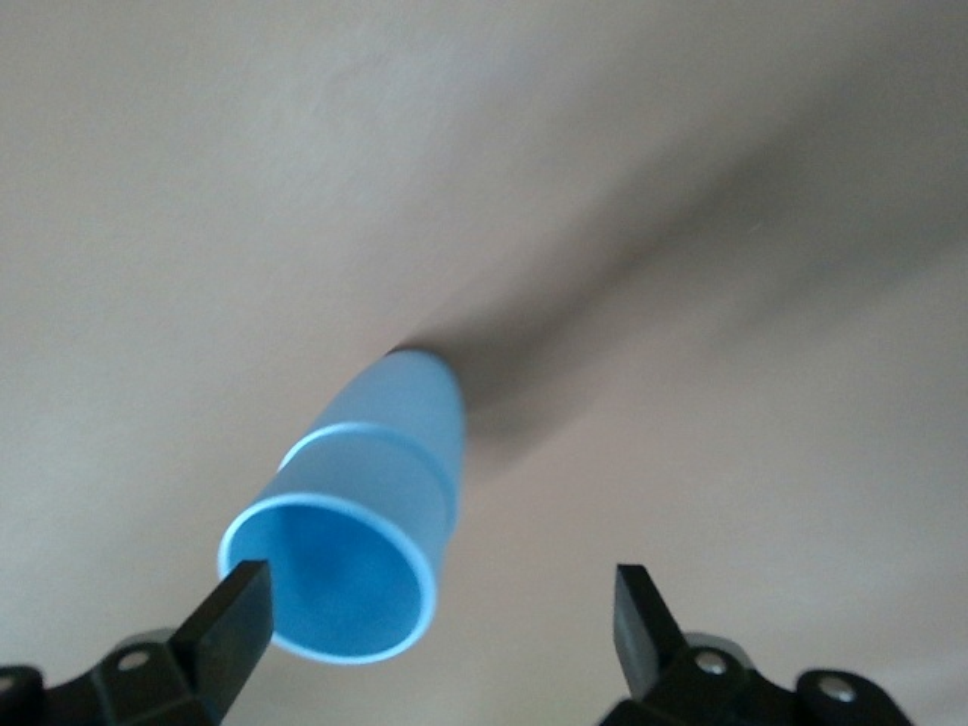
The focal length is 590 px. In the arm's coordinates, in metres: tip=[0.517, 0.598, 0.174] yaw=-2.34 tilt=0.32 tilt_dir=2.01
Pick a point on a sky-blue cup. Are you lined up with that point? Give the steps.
Sky-blue cup: at (327, 551)
Spot straight below the gripper: (502, 342)
Offset right in the picture ≈ -0.059 m
Offset up in the picture ≈ -0.040 m
Picture right, in the arm's axes = (cos(yaw), sin(yaw)) = (cos(-2.34), sin(-2.34)) = (-0.696, -0.718)
Picture up, in the arm's axes = (-sin(yaw), cos(yaw)) = (0.718, -0.696)
Move = offset right * picture right + offset up * picture up = -0.059 * (-0.696, -0.718) + (-0.040) * (0.718, -0.696) = (0.012, 0.070) m
New position = tip + move = (0.517, 0.598) + (0.012, 0.070) = (0.529, 0.668) m
Distance to move = sqrt(0.012^2 + 0.070^2) = 0.071 m
Lined up (within 0.02 m)? 0.071 >= 0.02, so no
